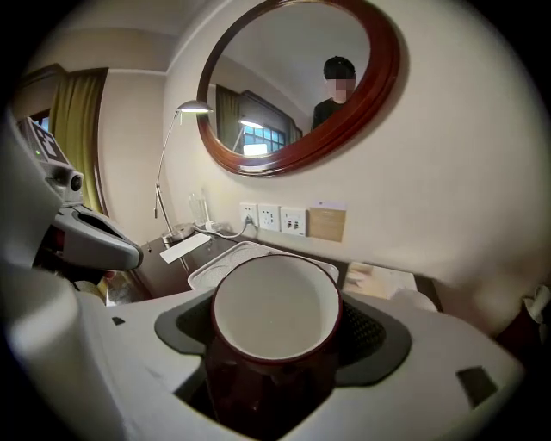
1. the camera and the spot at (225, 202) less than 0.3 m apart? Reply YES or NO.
NO
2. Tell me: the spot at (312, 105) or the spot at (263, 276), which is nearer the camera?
the spot at (263, 276)
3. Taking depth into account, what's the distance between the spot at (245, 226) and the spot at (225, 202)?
0.183 m
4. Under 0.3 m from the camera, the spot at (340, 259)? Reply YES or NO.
NO
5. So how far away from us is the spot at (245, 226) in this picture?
0.497 m
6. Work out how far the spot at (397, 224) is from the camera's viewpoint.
0.249 m
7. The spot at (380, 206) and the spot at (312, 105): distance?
0.297 m
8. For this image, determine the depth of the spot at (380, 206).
0.261 m
